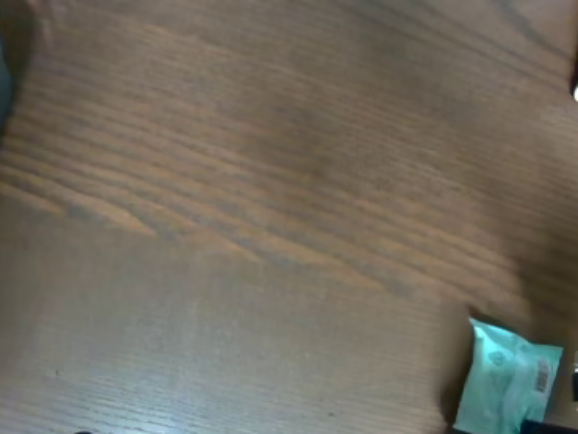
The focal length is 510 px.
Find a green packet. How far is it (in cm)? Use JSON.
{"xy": [516, 365], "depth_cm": 37.1}
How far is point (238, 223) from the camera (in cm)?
35.5
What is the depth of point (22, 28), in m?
0.338
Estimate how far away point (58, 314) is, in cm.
33.2
